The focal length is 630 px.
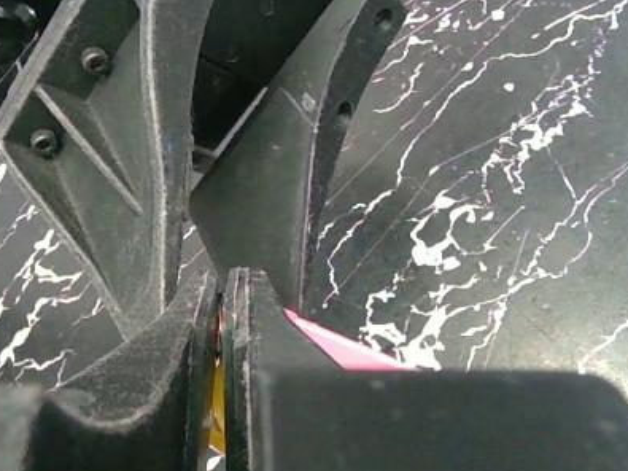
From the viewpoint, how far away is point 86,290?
40.2cm

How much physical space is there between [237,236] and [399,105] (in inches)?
7.70

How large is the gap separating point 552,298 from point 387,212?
0.306 ft

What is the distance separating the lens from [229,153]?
0.693ft

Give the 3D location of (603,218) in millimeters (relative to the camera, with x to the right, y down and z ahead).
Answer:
(136, -8, 308)

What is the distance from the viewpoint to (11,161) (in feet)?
0.548

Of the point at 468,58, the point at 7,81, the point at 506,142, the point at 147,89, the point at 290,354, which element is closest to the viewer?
the point at 290,354

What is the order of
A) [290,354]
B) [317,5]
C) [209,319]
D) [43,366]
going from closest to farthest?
[290,354] < [209,319] < [317,5] < [43,366]

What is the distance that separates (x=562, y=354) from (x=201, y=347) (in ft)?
0.779

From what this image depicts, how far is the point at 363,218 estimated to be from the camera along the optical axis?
1.150 feet

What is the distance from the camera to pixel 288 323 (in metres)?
0.106

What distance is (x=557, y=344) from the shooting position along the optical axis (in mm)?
297

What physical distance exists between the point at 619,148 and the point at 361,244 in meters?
0.135

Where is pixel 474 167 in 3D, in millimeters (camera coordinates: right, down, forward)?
(84, -36, 338)

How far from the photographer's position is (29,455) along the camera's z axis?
0.107 ft

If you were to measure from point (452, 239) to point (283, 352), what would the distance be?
249 mm

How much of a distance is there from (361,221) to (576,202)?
10.8 centimetres

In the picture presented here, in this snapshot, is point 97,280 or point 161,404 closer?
point 161,404

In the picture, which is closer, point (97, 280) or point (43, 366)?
point (97, 280)

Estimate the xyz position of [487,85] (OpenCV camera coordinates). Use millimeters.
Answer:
(95, -83, 351)

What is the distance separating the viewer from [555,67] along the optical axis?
34.0 cm

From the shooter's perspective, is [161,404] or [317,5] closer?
[161,404]

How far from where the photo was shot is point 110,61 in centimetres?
16.7
